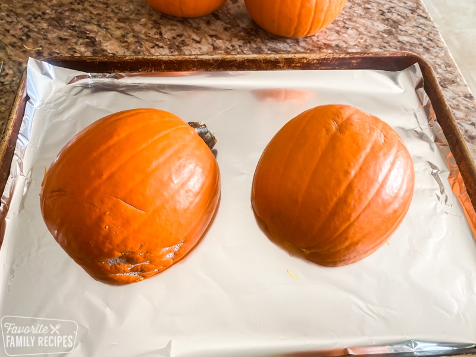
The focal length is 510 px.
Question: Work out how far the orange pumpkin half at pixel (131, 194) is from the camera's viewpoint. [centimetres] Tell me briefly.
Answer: Its depth is about 44 cm.

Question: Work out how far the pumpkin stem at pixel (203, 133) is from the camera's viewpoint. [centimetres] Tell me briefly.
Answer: Its depth is about 55 cm.

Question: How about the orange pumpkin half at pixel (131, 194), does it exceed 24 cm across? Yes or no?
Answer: no

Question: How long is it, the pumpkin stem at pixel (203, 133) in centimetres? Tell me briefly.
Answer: 3 cm, roughly.

